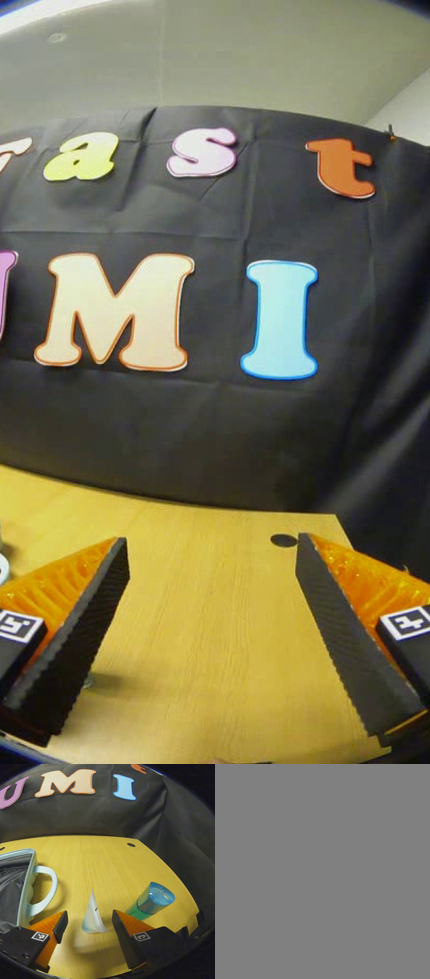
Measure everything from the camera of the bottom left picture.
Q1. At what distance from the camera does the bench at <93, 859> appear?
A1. Around 352 mm

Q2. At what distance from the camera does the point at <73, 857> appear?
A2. Around 340 mm

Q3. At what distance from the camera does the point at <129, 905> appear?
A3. Around 225 mm

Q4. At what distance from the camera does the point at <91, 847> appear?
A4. Around 432 mm

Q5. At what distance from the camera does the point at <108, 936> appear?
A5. Around 153 mm

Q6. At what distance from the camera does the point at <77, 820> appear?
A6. Around 472 mm

